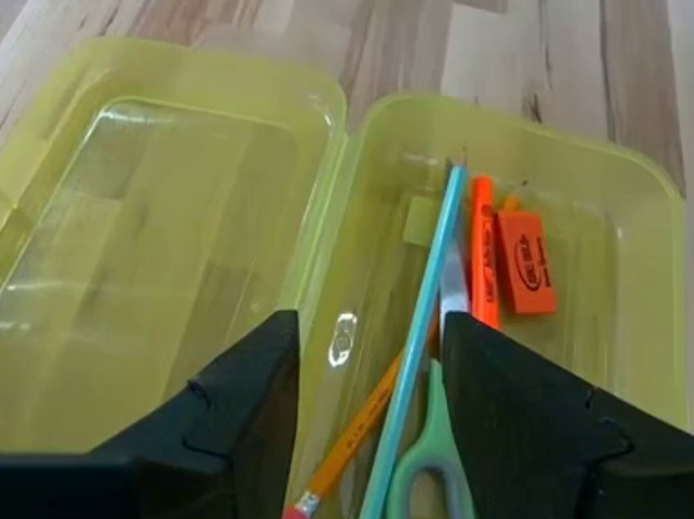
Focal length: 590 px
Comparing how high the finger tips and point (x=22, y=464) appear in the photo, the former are higher.
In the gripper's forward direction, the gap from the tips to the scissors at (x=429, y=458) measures 0.076 m.
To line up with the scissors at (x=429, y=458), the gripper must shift right.
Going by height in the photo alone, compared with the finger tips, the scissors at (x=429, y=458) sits lower.
